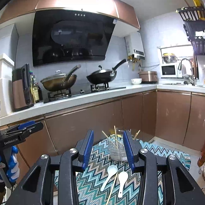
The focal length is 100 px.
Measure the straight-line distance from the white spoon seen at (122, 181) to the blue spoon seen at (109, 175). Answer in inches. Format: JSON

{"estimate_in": 2.7}

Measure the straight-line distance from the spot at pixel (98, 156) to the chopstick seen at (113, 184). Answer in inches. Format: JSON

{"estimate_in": 9.1}

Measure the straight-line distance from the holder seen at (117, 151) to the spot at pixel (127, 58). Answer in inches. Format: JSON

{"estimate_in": 59.3}

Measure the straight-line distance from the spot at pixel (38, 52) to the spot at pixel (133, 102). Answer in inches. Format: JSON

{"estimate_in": 41.5}

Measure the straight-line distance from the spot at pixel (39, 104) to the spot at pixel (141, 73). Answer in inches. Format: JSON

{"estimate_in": 59.1}

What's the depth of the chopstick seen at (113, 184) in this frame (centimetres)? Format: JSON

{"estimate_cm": 30.2}

